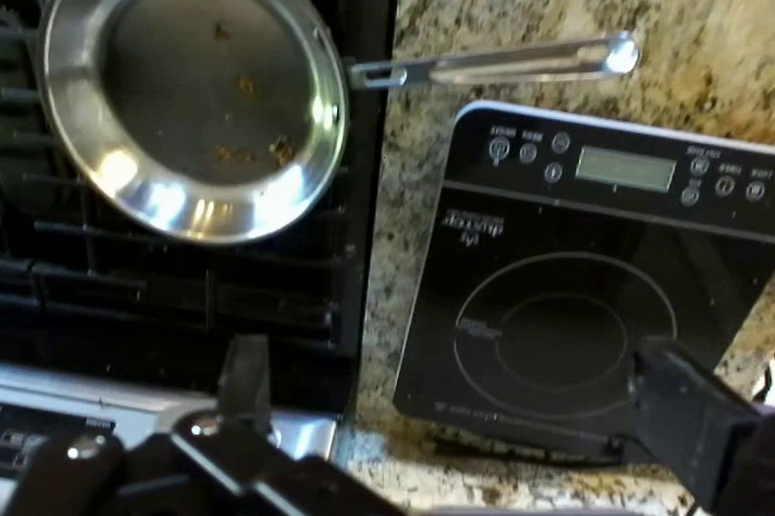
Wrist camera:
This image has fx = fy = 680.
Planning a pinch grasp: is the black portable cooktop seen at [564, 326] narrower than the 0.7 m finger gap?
yes
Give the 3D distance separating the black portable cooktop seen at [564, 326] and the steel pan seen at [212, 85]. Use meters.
0.396 m
